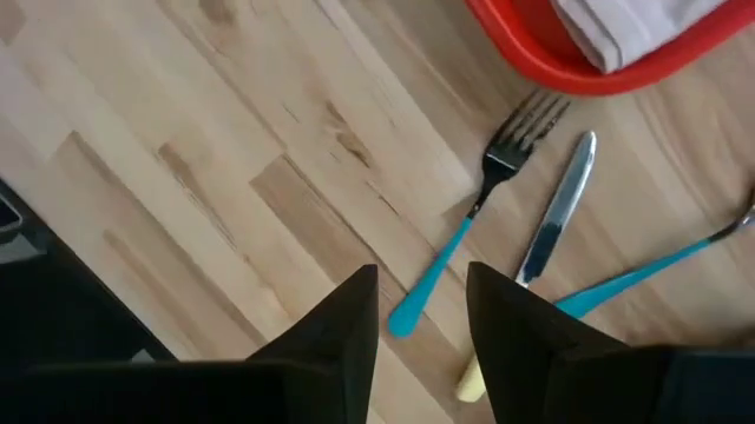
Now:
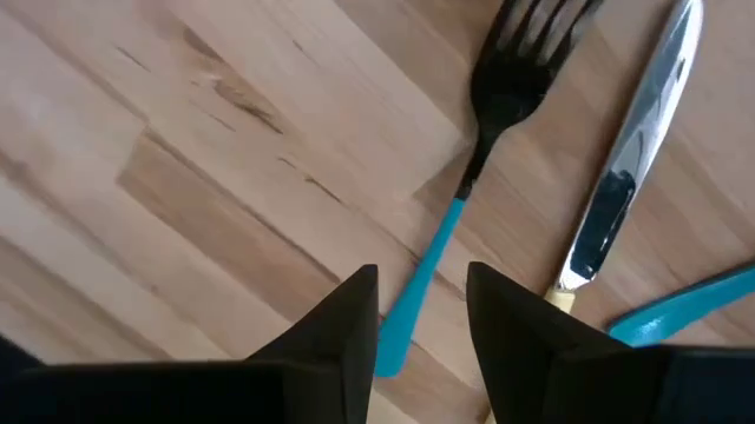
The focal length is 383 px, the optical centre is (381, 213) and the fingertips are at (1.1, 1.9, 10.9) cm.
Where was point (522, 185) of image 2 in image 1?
[503, 216]
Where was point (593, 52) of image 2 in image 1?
[546, 152]
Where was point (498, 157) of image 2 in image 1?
[493, 198]
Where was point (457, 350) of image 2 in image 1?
[452, 321]
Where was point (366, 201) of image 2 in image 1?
[412, 215]
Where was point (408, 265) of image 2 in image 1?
[429, 258]
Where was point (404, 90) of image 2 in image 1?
[446, 155]
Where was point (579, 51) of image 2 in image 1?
[538, 151]
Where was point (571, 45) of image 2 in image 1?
[534, 148]
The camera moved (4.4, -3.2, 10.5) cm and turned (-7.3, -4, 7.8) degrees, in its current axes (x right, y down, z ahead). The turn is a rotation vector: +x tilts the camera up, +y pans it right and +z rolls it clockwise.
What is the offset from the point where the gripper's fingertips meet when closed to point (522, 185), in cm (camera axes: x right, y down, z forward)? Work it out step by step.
In image 1: (503, 216)
Lens distortion: small
With the camera's turn undone = (503, 216) rotated by (7.3, 4, -7.8) degrees = (530, 147)
Disparity in y = 147 − 185 = -38 px
Pixels from centre = 147 − 213 = -66 px
Depth = (focal length × move down − pixels from centre × move ahead) ÷ disparity = (383 × (-3.2) − (-66) × 10.5) ÷ (-38) = (-1225.6 − (-693)) ÷ (-38) = -532.6 ÷ (-38) = 14.0 cm
Right of the camera = (x − centre x) × depth ÷ focal length = (522 − 381) × 14.0 ÷ 383 = 5.2 cm
Down from the camera = (y − centre y) × depth ÷ focal length = (185 − 213) × 14.0 ÷ 383 = -1.0 cm
Offset = (right, down, depth) − fingertips = (5.2, -1.0, 14.0) − (1.1, 1.9, 10.9) = (4.1, -2.9, 3.1) cm
Is that point where the fingertips would close? no
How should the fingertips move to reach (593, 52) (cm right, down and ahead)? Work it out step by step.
In image 1: (546, 152)
Lens distortion: small, but there's too little parallax to triangulate reliably
Depth ≈ 12.1 cm
Right of the camera ≈ 6.8 cm
Down from the camera ≈ -5.2 cm
Offset = (right, down, depth) − fingertips = (6.8, -5.2, 12.1) − (1.1, 1.9, 10.9) = (5.7, -7.1, 1.2) cm
Is that point where the fingertips would close? no
